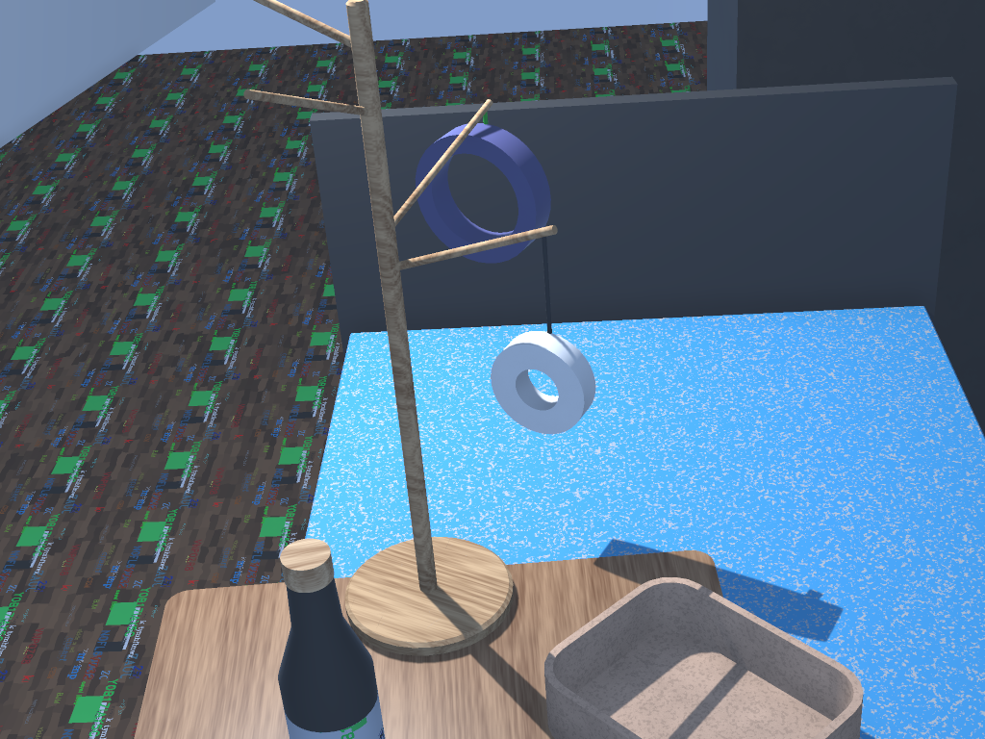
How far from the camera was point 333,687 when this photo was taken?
2.901 ft

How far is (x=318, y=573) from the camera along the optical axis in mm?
855

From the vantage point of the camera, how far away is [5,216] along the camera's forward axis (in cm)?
417.6

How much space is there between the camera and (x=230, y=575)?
2.71m

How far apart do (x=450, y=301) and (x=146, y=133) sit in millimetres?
3362

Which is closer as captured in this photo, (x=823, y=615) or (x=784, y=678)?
(x=784, y=678)

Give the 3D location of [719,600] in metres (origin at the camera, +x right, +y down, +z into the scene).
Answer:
(0.166, 0.170, 1.068)

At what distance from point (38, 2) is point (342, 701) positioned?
432.0 cm

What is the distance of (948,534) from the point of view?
1.20 metres

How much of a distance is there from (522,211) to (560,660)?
33.1 centimetres

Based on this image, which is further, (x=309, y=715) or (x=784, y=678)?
(x=784, y=678)

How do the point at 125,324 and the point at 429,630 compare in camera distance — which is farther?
the point at 125,324

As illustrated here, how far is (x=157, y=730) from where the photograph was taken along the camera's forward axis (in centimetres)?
107.0

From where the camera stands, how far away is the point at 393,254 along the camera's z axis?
3.291 ft

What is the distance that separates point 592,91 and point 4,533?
252.3 centimetres

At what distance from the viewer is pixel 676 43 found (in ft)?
16.41

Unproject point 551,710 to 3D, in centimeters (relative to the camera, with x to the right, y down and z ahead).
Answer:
(4.2, 23.9, 102.2)
